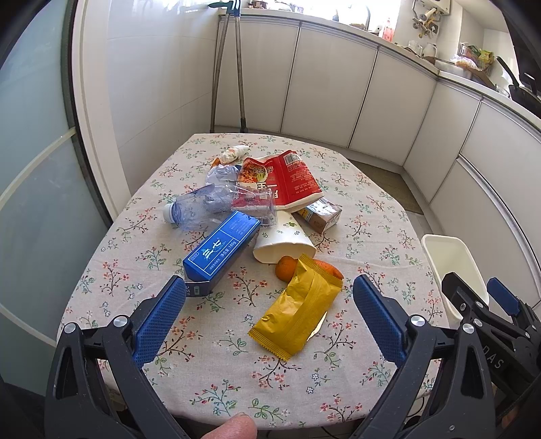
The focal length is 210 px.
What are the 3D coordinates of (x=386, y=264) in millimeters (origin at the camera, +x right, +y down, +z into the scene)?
(205, 78, 322)

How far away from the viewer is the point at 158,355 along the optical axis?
0.18m

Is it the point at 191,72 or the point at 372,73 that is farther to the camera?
the point at 372,73

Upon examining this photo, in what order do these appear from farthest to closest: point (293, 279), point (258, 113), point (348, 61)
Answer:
point (258, 113), point (348, 61), point (293, 279)

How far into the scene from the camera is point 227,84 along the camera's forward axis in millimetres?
902

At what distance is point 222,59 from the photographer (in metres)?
0.80

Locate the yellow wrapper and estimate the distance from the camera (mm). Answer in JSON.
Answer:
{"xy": [298, 312], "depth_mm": 220}

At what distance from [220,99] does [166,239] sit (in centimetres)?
95.9

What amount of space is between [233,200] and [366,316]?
0.26 m

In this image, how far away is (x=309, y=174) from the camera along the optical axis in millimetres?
317

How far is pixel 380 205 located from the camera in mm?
445

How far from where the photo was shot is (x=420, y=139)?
91.9cm

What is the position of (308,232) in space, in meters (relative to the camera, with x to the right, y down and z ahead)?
(0.065, 0.019, 0.353)

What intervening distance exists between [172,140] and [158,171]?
35.7 centimetres

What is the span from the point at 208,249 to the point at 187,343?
4.64 inches

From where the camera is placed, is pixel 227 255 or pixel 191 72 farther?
pixel 191 72

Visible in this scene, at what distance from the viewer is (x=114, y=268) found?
0.791 feet

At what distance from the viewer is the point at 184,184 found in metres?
0.40
